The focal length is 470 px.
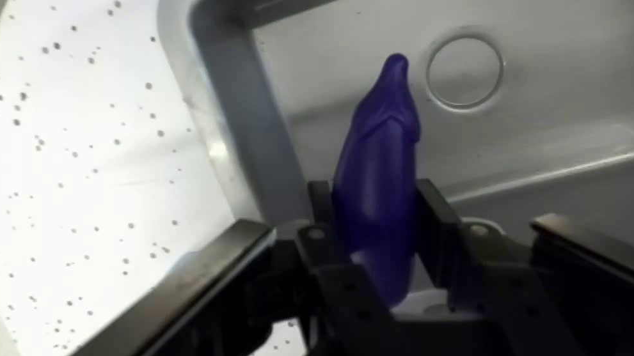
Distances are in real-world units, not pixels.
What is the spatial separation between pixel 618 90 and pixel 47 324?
334mm

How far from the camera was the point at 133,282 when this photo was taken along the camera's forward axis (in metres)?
0.250

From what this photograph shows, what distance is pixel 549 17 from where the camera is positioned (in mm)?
234

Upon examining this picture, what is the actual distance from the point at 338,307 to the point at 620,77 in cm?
22.2

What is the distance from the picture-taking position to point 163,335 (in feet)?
0.283

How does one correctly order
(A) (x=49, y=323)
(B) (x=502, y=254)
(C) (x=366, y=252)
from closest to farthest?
(B) (x=502, y=254), (C) (x=366, y=252), (A) (x=49, y=323)

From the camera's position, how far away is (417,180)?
164 millimetres

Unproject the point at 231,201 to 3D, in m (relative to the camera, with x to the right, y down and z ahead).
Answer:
(-0.038, 0.010, 0.209)

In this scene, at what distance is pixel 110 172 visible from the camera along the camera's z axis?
0.224 meters

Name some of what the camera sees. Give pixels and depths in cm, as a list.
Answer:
- sink [580, 44]: 23.6 cm

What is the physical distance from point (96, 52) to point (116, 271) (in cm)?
11.6

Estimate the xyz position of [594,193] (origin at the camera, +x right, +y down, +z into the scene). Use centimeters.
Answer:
(13.3, 0.7, 23.1)

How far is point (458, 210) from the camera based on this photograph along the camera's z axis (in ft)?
0.843

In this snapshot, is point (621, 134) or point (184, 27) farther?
point (621, 134)

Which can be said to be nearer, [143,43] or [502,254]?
[502,254]

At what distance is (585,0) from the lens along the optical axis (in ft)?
0.754

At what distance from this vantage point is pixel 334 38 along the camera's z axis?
0.251 m

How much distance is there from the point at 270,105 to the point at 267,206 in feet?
0.215
